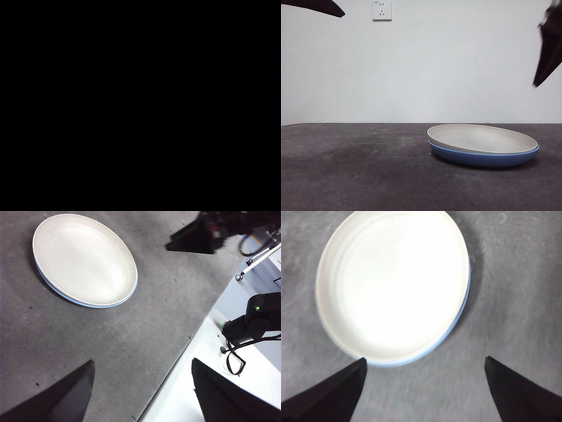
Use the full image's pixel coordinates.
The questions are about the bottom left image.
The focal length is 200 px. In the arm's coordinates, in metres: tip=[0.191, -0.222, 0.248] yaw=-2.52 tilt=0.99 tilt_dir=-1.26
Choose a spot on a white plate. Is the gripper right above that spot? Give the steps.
White plate: pixel (83, 259)
Where the gripper would land: (80, 411)
Offset right in the image ≈ -0.044 m
Offset up in the image ≈ 0.278 m
Image right, in the arm's axes = (cos(yaw), sin(yaw)) = (cos(-2.52), sin(-2.52)) = (-0.813, -0.582)
Image up, in the arm's axes = (-sin(yaw), cos(yaw)) = (0.582, -0.813)
Move = offset right × image right + offset up × image up = -0.044 × (-0.813, -0.582) + 0.278 × (0.582, -0.813) = (0.198, -0.200) m
New position = tip + move = (0.191, -0.222) + (0.198, -0.200) = (0.389, -0.422) m
Length of the move = √(0.198² + (-0.200)²) = 0.281 m
Lined up (within 0.02 m)? 0.281 ≥ 0.02, so no
